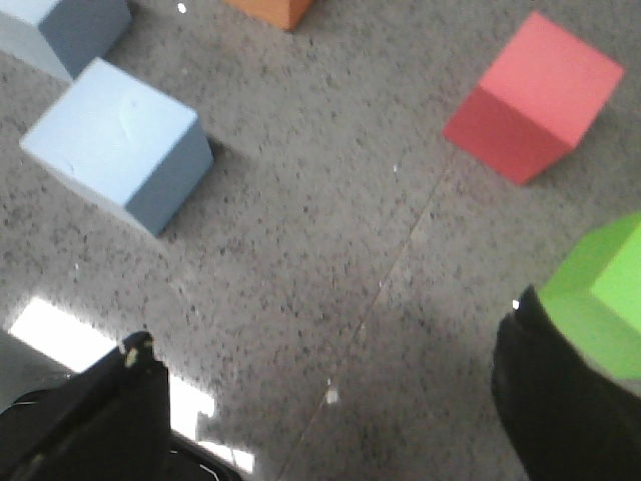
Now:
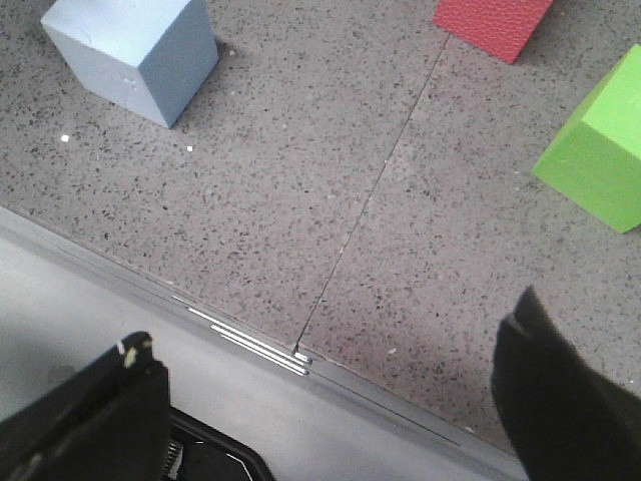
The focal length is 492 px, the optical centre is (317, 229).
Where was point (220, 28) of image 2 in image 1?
[218, 127]
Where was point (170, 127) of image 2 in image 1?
[157, 236]
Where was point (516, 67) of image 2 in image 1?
[524, 188]
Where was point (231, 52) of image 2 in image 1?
[228, 154]
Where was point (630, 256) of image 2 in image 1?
hidden
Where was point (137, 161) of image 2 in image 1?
[118, 273]
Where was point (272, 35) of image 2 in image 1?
[272, 138]
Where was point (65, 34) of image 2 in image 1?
[46, 161]
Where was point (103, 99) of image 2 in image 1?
[85, 201]
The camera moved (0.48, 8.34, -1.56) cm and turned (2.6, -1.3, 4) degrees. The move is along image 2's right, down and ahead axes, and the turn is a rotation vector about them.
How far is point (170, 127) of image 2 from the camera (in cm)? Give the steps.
Match in image 1: (157, 236)
Lens distortion: small
With the camera's turn undone = (157, 236) rotated by (-2.6, 1.3, -4) degrees = (171, 269)
Parallax in y = 269 - 127 = 142 px
Pixels from centre = 269 - 229 = 40 px
Depth = (focal length * move down - pixels from centre * move ahead) / parallax = (492 * 8.34 - 40 * (-1.56)) / 142 = (4103.28 - (-62.4)) / 142 = 4165.68 / 142 = 29.3 cm
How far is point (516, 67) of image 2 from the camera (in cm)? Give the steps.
Match in image 1: (524, 188)
Lens distortion: small
With the camera's turn undone = (524, 188) rotated by (-2.6, 1.3, -4) degrees = (534, 195)
Parallax in y = 195 - 67 = 128 px
Pixels from centre = 195 - 229 = -34 px
Depth = (focal length * move down - pixels from centre * move ahead) / parallax = (492 * 8.34 - (-34) * (-1.56)) / 128 = (4103.28 - 53.04) / 128 = 4050.24 / 128 = 31.6 cm
